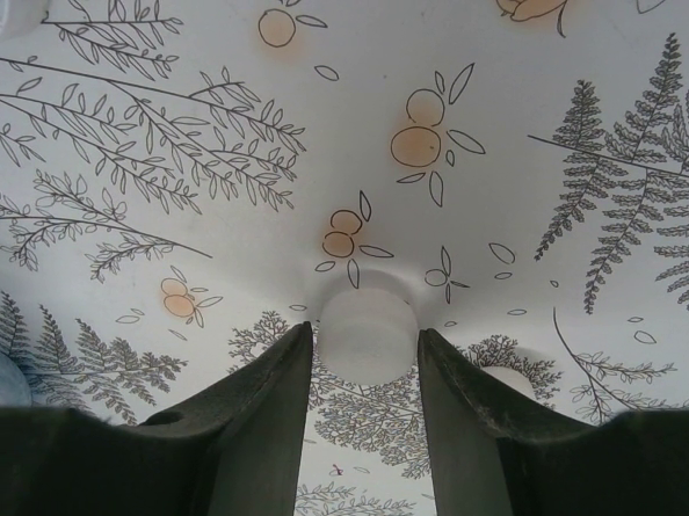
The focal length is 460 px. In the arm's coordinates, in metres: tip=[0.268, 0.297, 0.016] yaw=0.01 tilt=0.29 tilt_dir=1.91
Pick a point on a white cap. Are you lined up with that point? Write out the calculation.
White cap: pixel (367, 319)
Where the gripper would land: (363, 335)
Error right in the picture ≈ 0.001 m
Error up in the picture ≈ 0.011 m
Picture right, in the arm's axes = (cos(yaw), sin(yaw)) = (cos(0.01), sin(0.01)) = (1.000, 0.010)
Picture up, in the arm's axes = (-sin(yaw), cos(yaw)) = (-0.010, 1.000)
Move = error right * picture right + error up * picture up = 0.001 * (1.000, 0.010) + 0.011 * (-0.010, 1.000) = (0.001, 0.011) m
New position = tip + move = (0.268, 0.297) + (0.001, 0.011) = (0.269, 0.308) m
Length of the move = sqrt(0.001^2 + 0.011^2) = 0.011 m
Lined up (within 0.02 m)? 0.011 < 0.02, so yes
